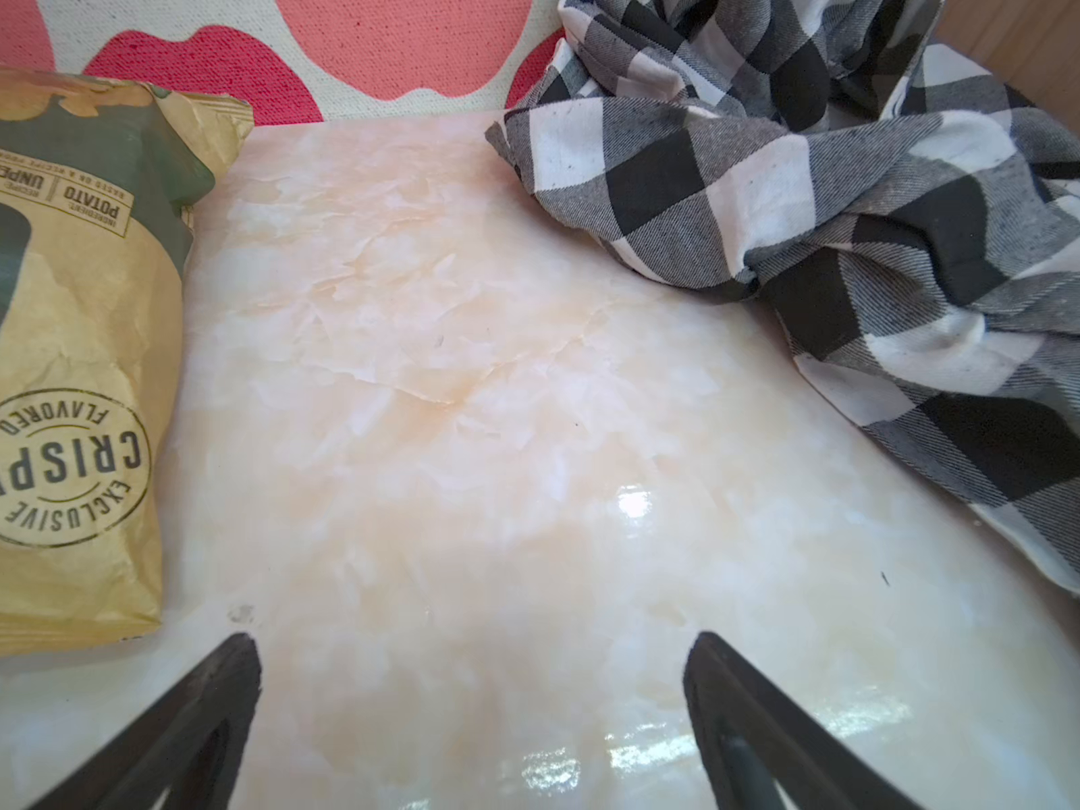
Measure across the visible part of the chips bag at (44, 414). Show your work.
True span ≈ 20.9 cm
Endpoints: (44, 73), (44, 649)
Apparent span = 649 - 73 = 576 px
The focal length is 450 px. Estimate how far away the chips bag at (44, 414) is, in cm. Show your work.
Depth = focal length × true span / apparent span = 450 × 20.9 / 576 = 16.3 cm
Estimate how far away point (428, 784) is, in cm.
12.3
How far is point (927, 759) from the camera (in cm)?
12.6
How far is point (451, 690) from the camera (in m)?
0.135
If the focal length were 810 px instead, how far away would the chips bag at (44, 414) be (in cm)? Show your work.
Depth = focal length × true span / apparent span = 810 × 20.9 / 576 = 29.4 cm
